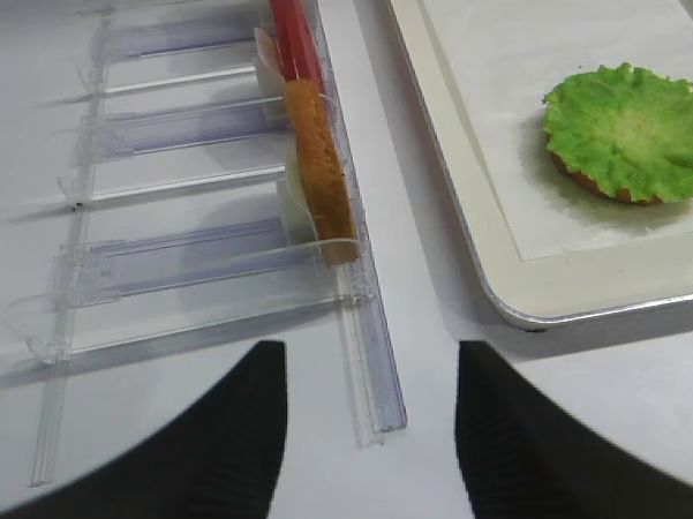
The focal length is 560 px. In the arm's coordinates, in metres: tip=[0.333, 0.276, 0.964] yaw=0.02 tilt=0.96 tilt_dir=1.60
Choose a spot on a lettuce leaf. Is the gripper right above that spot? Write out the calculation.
Lettuce leaf: pixel (649, 135)
Going straight down, the gripper lands at: (374, 510)
Error right in the image: about 0.172 m
Error up in the image: about 0.209 m
Image right, in the arm's axes = (cos(yaw), sin(yaw)) = (cos(0.02), sin(0.02)) = (1.000, 0.020)
Image up, in the arm's axes = (-sin(yaw), cos(yaw)) = (-0.020, 1.000)
Move = error right * image right + error up * image up = 0.172 * (1.000, 0.020) + 0.209 * (-0.020, 1.000) = (0.168, 0.212) m
New position = tip + move = (0.333, 0.276) + (0.168, 0.212) = (0.501, 0.488) m
Length of the move = sqrt(0.168^2 + 0.212^2) = 0.270 m
Lined up (within 0.02 m)? 0.270 >= 0.02, so no
